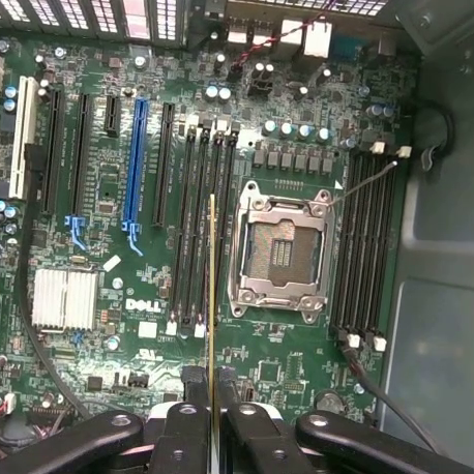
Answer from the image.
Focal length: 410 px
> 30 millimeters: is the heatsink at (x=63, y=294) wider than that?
yes
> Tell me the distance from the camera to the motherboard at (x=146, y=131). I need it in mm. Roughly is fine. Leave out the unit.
304
